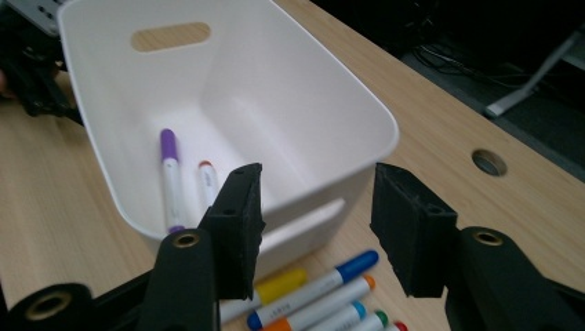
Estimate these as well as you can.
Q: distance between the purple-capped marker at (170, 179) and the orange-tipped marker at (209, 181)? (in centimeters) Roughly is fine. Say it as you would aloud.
four centimetres

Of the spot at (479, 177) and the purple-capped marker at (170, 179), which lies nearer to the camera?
the purple-capped marker at (170, 179)

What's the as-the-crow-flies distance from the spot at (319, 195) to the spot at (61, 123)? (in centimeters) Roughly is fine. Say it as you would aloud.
thirty-five centimetres

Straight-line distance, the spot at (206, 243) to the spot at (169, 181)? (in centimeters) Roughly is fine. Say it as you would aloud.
twenty-six centimetres

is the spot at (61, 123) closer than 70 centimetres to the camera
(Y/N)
Y

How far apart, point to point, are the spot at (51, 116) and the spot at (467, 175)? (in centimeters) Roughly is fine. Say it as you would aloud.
fifty-two centimetres

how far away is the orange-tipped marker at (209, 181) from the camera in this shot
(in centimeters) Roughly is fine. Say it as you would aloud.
thirty-one centimetres

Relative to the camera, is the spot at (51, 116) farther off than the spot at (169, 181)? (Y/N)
Y

